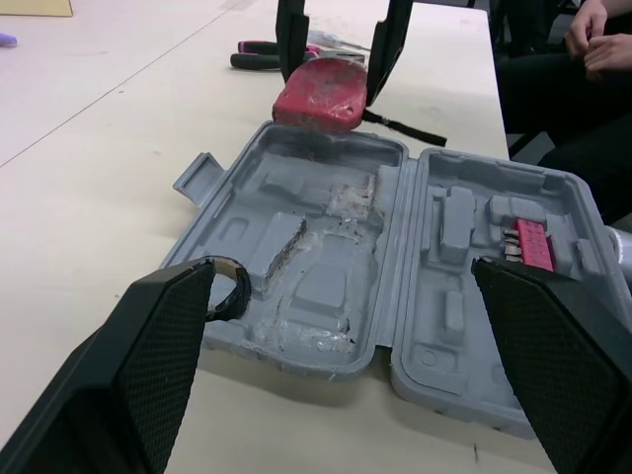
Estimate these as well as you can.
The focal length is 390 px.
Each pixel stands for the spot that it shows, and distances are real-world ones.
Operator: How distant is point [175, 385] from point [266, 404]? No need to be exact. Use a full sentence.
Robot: Point [175, 385] lies at a distance from point [266, 404] of about 114 mm.
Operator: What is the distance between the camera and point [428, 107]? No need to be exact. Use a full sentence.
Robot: Measured from the camera, point [428, 107] is 393 mm away.
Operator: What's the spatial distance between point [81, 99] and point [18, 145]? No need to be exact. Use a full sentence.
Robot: The distance of point [81, 99] from point [18, 145] is about 87 mm.
